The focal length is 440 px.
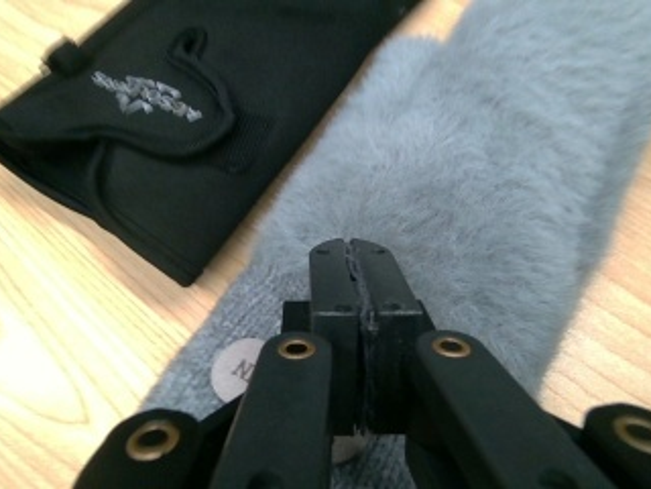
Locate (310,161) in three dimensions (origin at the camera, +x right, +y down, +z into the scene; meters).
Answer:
(-0.005, -0.027, 0.145)

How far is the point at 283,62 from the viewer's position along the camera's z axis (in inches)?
6.01

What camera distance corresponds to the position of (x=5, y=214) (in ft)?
0.474

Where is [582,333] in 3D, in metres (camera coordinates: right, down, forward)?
(0.080, 0.028, 0.140)

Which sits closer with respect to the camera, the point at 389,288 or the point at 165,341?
the point at 389,288

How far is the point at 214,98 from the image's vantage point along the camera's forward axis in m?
0.141

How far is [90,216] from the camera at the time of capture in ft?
0.457

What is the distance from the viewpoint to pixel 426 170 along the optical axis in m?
0.141

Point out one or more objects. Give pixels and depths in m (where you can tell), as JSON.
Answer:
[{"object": "round label", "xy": [234, 371]}, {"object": "black glove", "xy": [186, 113], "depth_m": 0.137}, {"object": "grey mitten", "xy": [491, 172], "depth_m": 0.142}]

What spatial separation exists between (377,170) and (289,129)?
31 millimetres

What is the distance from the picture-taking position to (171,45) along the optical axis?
15.5 cm

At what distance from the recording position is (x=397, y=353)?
0.248ft

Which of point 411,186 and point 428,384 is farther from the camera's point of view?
point 411,186

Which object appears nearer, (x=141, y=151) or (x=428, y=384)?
(x=428, y=384)

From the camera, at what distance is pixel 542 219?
0.439 ft

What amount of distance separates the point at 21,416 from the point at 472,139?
0.161 meters

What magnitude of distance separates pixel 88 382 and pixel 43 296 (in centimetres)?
3.2

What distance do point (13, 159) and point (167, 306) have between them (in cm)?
7.1
